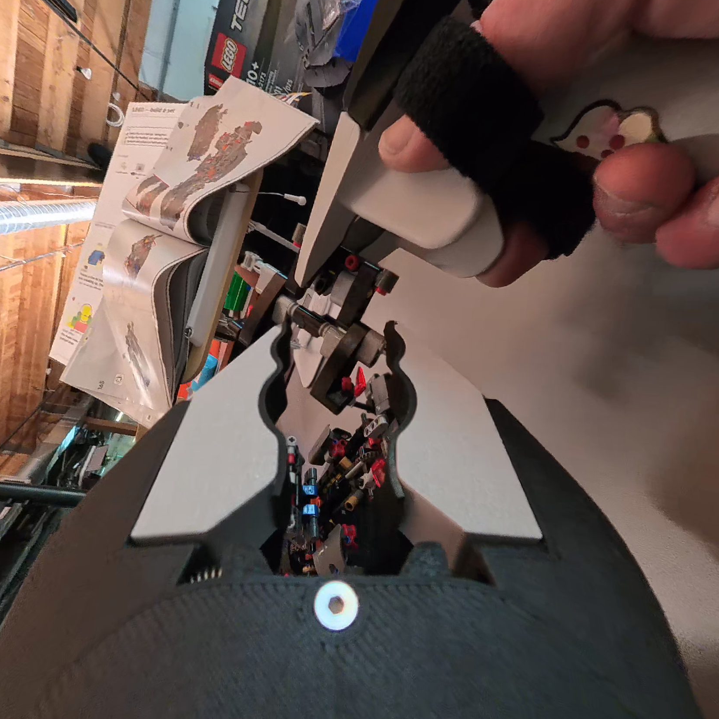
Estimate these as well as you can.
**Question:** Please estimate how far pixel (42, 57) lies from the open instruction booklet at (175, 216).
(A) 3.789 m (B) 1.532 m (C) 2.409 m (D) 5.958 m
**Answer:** (D)

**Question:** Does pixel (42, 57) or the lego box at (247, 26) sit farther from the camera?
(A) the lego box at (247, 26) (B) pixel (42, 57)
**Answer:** (B)

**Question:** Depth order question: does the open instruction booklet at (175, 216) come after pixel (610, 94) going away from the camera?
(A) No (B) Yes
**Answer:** (B)

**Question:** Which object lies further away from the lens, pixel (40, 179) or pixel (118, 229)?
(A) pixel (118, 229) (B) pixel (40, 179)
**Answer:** (B)

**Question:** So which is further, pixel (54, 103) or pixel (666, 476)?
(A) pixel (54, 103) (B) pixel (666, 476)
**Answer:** (A)

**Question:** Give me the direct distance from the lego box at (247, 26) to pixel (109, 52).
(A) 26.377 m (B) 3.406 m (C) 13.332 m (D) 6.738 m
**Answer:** (D)

